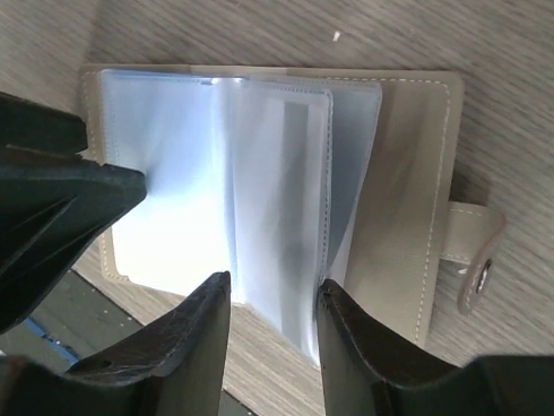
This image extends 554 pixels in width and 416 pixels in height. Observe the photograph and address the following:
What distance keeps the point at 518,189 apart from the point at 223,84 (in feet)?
0.355

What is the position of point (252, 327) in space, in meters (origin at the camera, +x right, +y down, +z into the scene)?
(-0.011, 0.056, 0.206)

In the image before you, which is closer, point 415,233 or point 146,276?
point 415,233

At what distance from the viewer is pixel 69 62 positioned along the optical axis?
0.659 ft

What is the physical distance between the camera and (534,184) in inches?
5.56

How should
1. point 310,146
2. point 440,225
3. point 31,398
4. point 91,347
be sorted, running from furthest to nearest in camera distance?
point 91,347
point 440,225
point 310,146
point 31,398

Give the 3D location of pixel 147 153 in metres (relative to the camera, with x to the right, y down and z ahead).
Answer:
(-0.054, -0.023, 0.187)

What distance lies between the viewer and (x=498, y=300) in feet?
0.513

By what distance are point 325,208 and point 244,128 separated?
43mm

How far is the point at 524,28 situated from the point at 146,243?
168 millimetres

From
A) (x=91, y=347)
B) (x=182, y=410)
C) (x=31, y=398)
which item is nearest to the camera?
(x=31, y=398)

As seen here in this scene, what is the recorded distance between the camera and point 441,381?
4.2 cm

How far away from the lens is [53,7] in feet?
0.641

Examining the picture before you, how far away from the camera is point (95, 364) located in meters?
0.073

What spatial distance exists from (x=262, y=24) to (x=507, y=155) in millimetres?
95

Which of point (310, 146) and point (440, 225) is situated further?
point (440, 225)

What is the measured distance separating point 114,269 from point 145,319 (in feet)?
0.102

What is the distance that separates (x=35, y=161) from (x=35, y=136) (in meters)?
0.054

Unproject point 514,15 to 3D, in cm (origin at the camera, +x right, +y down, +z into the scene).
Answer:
(7.0, -5.6, 13.1)

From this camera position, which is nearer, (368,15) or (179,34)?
(368,15)

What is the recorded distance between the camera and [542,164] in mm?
139

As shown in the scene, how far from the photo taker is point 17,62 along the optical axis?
213mm

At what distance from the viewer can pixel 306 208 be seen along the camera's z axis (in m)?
0.141
